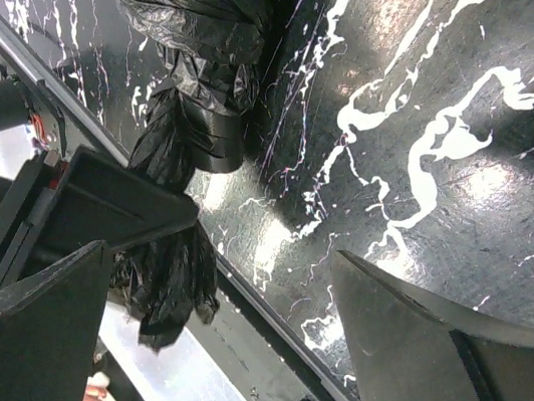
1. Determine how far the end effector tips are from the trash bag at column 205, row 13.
Around 11.3cm to the trash bag at column 205, row 13.
